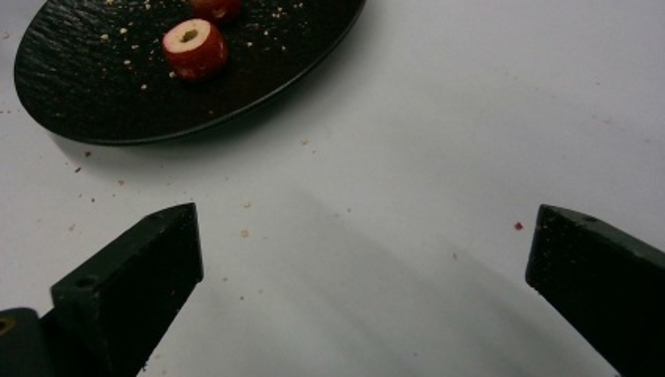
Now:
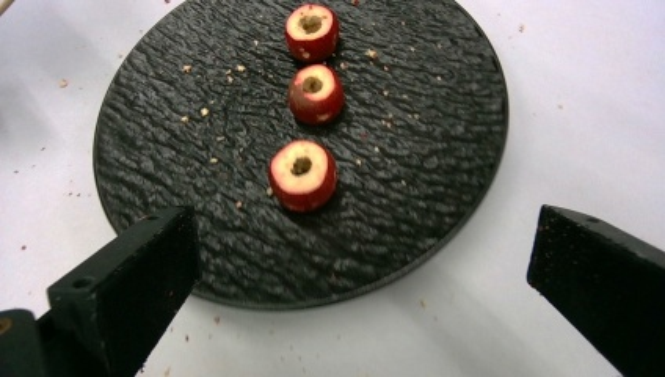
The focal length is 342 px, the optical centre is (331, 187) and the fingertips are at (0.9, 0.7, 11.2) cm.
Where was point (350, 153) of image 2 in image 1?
[243, 40]
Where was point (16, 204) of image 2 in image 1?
out of view
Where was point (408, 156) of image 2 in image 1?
[290, 32]
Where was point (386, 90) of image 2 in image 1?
out of view
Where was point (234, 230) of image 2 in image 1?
[127, 88]
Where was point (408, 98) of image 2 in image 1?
out of view
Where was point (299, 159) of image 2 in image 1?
[188, 32]
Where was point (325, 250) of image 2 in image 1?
[215, 102]
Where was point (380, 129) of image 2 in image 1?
[271, 20]
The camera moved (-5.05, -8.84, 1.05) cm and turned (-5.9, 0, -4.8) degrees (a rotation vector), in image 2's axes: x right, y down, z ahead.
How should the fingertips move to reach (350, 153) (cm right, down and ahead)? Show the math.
Match in image 1: (243, 40)
Lens distortion: small
Corrected for the turn = (243, 40) rotated by (5.9, 0, 4.8) degrees = (253, -11)
Shift in y = -11 - 153 = -164 px
Pixels from centre = -11 - 187 = -198 px
Depth = (focal length * move down - pixels from centre * move ahead) / shift = (342 * (-8.84) - (-198) * 1.05) / (-164) = (-3023.28 - (-207.9)) / (-164) = -2815.38 / (-164) = 17.2 cm
Right of the camera = (x - centre x) * depth / focal length = (350 - 331) * 17.2 / 342 = 1.0 cm
Down from the camera = (y - centre y) * depth / focal length = (153 - 187) * 17.2 / 342 = -1.7 cm
Offset = (right, down, depth) - fingertips = (1.0, -1.7, 17.2) - (0.9, 0.7, 11.2) = (0.1, -2.4, 6.0) cm
Between the fingers? no
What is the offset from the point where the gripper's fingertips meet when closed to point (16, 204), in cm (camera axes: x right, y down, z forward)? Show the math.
Match in image 1: out of view, so can't triangulate
Depth ~ 19.2 cm
Right of the camera ~ -17.9 cm
Down from the camera ~ 1.0 cm
Offset = (right, down, depth) - fingertips = (-17.9, 1.0, 19.2) - (0.9, 0.7, 11.2) = (-18.8, 0.3, 8.0) cm
Between the fingers? no
